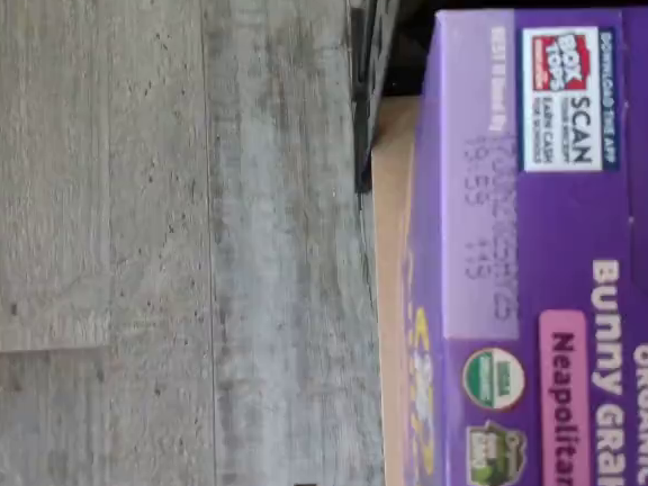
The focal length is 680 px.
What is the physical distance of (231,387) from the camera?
0.378m

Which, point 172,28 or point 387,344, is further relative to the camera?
point 172,28

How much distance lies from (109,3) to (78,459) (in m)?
0.261

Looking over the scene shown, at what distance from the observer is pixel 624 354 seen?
11.2 centimetres

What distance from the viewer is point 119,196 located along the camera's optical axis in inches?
15.41

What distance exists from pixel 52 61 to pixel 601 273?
37.1 centimetres

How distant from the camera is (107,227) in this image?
38.9 cm

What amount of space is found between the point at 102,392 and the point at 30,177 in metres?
0.129

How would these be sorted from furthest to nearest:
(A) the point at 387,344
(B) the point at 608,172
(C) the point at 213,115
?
(C) the point at 213,115 > (A) the point at 387,344 > (B) the point at 608,172

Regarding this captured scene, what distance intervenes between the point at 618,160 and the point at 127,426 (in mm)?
325

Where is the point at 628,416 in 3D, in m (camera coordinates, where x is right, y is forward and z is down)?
(0.050, 0.111, 0.028)

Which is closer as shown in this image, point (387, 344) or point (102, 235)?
point (387, 344)

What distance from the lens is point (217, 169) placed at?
39.4cm

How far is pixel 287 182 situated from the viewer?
39.3 cm

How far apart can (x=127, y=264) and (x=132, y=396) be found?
73 mm

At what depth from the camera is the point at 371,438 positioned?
376 millimetres

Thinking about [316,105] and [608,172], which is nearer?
[608,172]

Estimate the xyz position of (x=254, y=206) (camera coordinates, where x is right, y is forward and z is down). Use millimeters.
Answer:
(-40, 391, -21)

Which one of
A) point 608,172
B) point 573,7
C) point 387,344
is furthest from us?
point 387,344

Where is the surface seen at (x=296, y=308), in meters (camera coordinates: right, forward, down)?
(-0.016, 0.384, 0.037)

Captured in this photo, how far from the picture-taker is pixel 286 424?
0.376 meters

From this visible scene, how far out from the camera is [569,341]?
113 millimetres

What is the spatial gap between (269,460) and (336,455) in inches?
1.46
